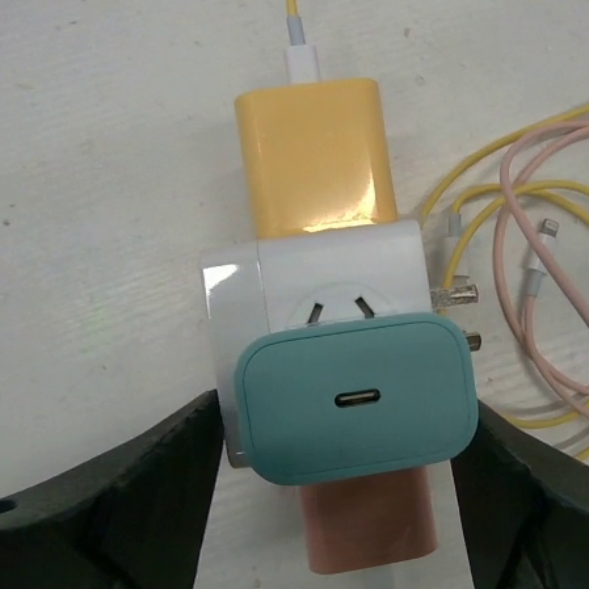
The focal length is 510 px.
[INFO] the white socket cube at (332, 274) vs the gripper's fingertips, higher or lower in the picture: higher
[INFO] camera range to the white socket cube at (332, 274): 131 mm
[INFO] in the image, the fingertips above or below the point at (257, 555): above
